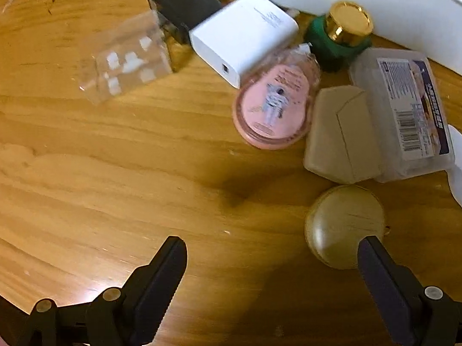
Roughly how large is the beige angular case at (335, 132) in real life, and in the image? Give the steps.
True span ≈ 6.0 cm
Edges: (327, 88), (346, 184)
Span in the image = √((346 - 327)² + (184 - 88)²) = 98 px
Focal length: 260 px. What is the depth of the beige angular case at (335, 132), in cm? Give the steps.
Depth = focal length × true span / span in the image = 260 × 6.0 / 98 = 15.9 cm
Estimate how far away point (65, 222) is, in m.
0.144
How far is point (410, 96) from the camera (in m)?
0.152
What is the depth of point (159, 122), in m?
0.161
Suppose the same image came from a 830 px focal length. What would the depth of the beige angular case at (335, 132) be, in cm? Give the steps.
Depth = focal length × true span / span in the image = 830 × 6.0 / 98 = 50.8 cm
